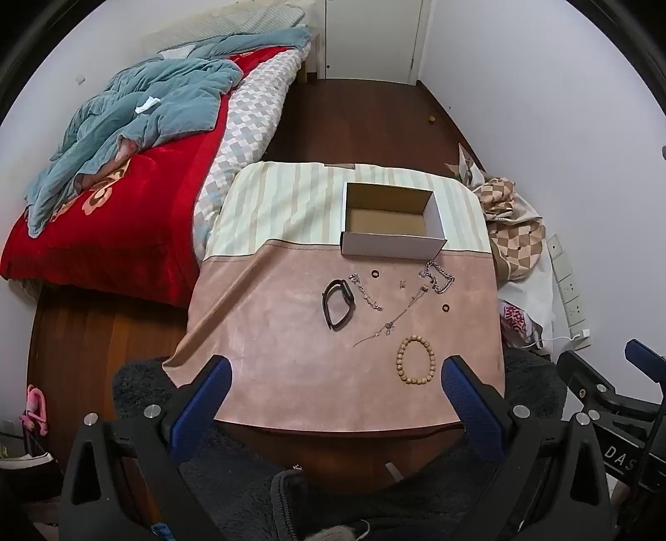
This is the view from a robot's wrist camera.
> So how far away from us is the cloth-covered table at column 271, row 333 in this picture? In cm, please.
39.8
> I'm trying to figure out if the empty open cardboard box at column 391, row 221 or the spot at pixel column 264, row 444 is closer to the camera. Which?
empty open cardboard box at column 391, row 221
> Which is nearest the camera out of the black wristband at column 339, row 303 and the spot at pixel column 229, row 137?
black wristband at column 339, row 303
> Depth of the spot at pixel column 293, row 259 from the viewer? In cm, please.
45.7
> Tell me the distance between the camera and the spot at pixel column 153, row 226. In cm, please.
44.4
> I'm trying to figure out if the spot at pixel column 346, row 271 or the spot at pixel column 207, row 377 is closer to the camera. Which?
spot at pixel column 207, row 377
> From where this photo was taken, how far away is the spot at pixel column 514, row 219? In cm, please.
78.5
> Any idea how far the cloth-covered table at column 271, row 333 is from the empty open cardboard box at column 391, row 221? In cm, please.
31.5
